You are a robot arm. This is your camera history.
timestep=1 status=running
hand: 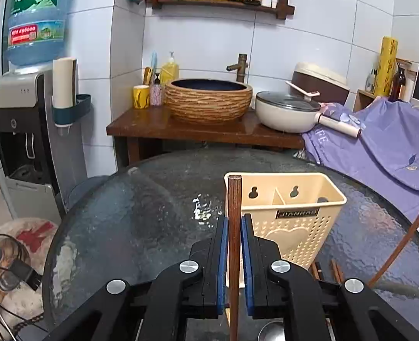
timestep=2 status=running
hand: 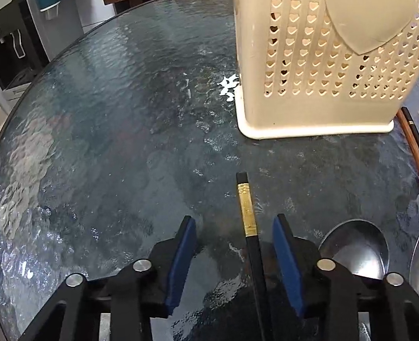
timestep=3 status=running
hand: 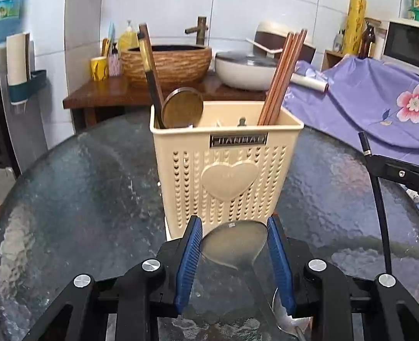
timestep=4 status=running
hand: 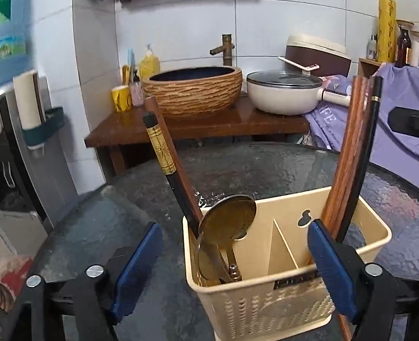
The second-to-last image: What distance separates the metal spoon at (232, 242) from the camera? The metal spoon at (232, 242) is at a depth of 28.9 centimetres.
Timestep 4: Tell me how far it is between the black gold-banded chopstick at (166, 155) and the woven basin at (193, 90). The vector from the black gold-banded chopstick at (166, 155) to the woven basin at (193, 90) has a length of 62.2 centimetres.
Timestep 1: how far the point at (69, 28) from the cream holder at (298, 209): The 3D distance between the point at (69, 28) and the cream holder at (298, 209) comes to 106.3 centimetres.
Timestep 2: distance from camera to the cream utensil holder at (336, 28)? Along the camera's viewing axis, the cream utensil holder at (336, 28) is 8.8 centimetres out.
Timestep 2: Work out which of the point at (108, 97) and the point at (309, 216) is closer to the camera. The point at (108, 97) and the point at (309, 216) differ in depth, and the closer of them is the point at (309, 216).
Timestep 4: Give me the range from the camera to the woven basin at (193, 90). The estimated depth of the woven basin at (193, 90) from the camera is 72.0 centimetres.
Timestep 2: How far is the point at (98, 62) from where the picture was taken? The depth at the point at (98, 62) is 26.6 centimetres.
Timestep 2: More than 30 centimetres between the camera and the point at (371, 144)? No.
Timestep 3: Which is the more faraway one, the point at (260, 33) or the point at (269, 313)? Ranking the point at (260, 33) and the point at (269, 313) by depth, the farther comes out as the point at (260, 33).
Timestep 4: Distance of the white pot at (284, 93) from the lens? The z-distance from the camera to the white pot at (284, 93) is 70.8 centimetres.
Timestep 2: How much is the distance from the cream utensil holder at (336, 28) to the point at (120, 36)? Taking depth into account, the cream utensil holder at (336, 28) and the point at (120, 36) are 32.8 centimetres apart.
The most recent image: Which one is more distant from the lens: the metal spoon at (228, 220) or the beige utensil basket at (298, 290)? Seen from the camera, of the metal spoon at (228, 220) and the beige utensil basket at (298, 290) the further one is the metal spoon.
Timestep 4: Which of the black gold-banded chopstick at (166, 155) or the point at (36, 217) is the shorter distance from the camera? Of the black gold-banded chopstick at (166, 155) and the point at (36, 217), the camera is closer to the black gold-banded chopstick at (166, 155).
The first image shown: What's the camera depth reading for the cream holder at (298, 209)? Along the camera's viewing axis, the cream holder at (298, 209) is 24.6 centimetres out.
